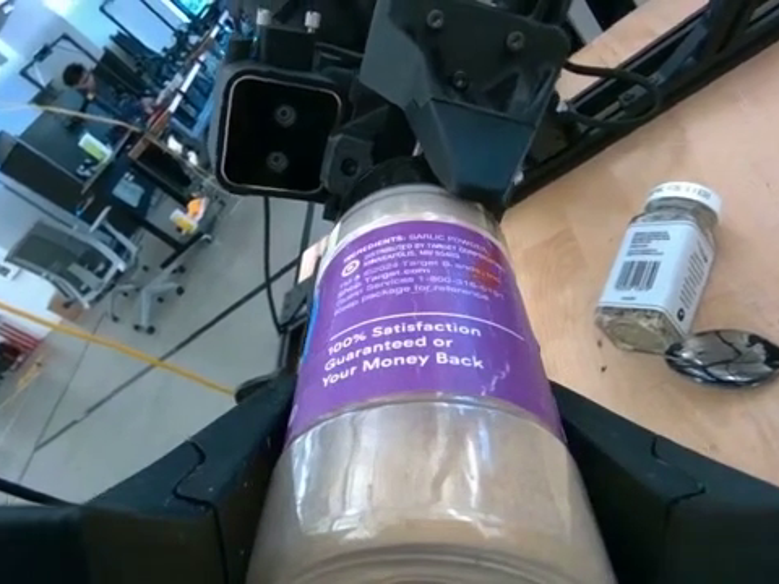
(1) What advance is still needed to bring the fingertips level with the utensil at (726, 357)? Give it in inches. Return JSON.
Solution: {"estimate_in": 6.5}
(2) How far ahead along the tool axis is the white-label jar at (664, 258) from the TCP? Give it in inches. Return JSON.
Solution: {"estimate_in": 8.2}
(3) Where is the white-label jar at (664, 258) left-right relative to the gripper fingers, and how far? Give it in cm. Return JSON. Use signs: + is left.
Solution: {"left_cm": -17.9}
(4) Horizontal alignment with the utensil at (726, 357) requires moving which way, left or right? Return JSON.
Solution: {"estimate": "right"}
